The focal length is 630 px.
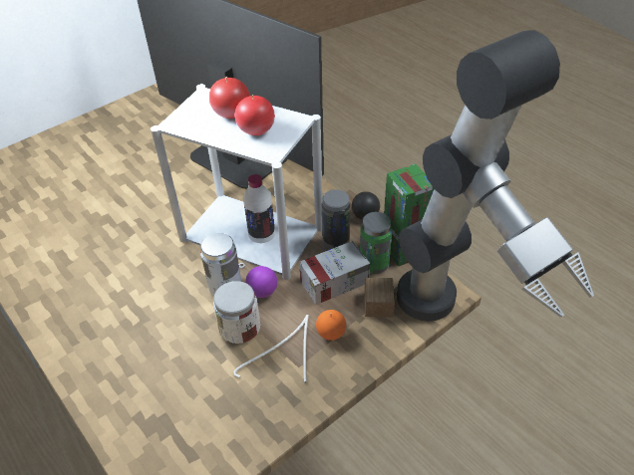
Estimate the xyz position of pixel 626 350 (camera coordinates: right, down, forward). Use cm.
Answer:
(109.9, 40.0, 224.0)

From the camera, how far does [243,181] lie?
61.94 inches

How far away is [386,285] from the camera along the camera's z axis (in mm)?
1279

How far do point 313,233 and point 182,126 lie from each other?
393 millimetres

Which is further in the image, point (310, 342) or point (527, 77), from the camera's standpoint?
point (310, 342)

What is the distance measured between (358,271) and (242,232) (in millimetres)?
309

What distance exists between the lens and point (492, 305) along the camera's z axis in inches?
94.16

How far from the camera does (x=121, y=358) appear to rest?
4.038ft

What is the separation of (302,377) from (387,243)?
1.068 feet

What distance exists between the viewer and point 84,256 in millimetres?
1423

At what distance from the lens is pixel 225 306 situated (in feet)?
3.891

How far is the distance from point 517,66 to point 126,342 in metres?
0.892

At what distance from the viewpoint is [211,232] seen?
145.6 centimetres

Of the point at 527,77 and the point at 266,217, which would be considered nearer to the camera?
the point at 527,77

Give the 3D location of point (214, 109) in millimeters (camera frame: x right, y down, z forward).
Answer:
(-196, -247, 1211)

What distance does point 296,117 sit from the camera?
124.2 centimetres

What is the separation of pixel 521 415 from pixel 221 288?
1308 millimetres

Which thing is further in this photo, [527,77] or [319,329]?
[319,329]

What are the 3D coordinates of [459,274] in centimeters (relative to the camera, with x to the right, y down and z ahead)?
(56.4, 14.6, 250.2)

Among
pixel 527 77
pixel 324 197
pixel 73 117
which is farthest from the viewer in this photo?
pixel 73 117

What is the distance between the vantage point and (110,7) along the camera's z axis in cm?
168.9

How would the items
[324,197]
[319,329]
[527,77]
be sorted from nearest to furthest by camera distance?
1. [527,77]
2. [319,329]
3. [324,197]

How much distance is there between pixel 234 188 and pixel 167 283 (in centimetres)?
32.6
